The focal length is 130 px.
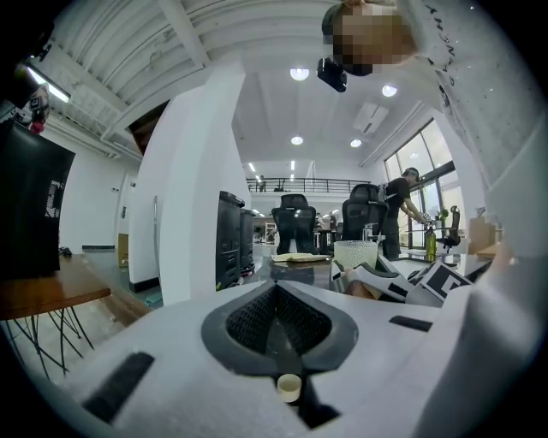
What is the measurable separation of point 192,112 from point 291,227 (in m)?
1.406

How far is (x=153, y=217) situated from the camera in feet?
3.591

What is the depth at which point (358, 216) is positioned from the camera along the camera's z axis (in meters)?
1.068

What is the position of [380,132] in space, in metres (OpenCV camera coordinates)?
(4.703, -3.838, 4.128)

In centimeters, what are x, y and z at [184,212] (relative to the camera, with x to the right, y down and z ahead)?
(-42.1, -2.7, 53.3)

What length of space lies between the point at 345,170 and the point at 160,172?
710.9 cm

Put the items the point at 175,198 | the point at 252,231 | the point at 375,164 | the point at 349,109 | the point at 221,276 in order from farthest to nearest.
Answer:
the point at 375,164 > the point at 349,109 > the point at 252,231 > the point at 221,276 > the point at 175,198

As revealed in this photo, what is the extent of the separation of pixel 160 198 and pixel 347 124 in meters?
6.451

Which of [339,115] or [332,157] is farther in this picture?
[332,157]

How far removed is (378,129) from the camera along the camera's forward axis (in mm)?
4180

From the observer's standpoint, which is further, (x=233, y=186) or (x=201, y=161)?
(x=233, y=186)

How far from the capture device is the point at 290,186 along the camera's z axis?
686.5cm

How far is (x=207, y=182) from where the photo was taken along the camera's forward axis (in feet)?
2.123

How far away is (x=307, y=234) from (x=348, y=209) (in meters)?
0.537

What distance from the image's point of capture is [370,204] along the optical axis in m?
1.029

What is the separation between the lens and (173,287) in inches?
20.21

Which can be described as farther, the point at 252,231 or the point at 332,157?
the point at 332,157

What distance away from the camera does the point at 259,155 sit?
647.1 cm

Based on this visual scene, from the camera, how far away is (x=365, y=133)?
14.212ft

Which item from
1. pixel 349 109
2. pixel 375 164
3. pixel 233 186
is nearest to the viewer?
pixel 233 186

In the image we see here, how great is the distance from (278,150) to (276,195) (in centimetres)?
287.8

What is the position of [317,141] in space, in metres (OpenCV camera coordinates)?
(1.998, -3.609, 5.376)

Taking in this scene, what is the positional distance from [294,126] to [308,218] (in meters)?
5.180
